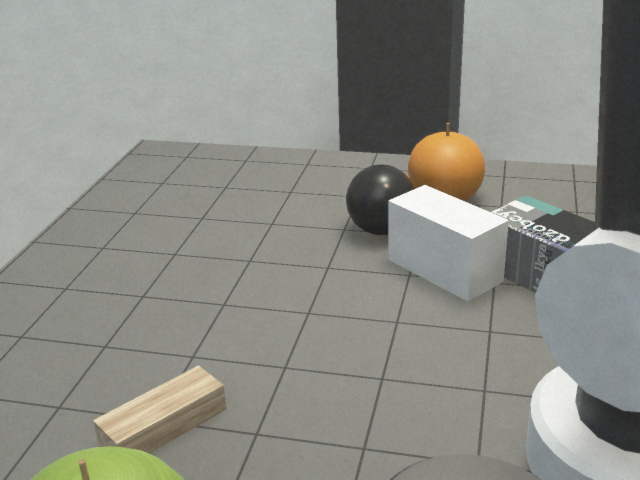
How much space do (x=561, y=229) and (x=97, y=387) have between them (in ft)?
1.01

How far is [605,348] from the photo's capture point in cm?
34.2

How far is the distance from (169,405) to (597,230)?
234 millimetres

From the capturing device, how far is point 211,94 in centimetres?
306.2

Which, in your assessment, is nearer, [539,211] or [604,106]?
[604,106]

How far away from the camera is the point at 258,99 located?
9.826 feet

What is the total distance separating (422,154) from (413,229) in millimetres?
101

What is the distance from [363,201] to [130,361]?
0.664 feet

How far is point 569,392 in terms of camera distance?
16.04 inches

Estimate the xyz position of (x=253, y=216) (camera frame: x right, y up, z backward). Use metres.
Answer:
(-0.053, 0.019, -0.662)

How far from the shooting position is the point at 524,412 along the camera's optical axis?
1.469 feet

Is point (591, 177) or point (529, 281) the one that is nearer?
point (529, 281)

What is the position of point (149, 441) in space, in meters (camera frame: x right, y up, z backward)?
(-0.088, -0.104, -0.428)

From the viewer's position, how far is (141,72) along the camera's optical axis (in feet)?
10.92

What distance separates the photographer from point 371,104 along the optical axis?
198.5 centimetres

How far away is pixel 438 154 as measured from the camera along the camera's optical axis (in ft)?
2.08

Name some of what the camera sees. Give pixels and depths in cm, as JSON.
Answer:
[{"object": "block", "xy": [162, 412], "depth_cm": 43.2}]

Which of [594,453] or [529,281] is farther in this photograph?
[529,281]
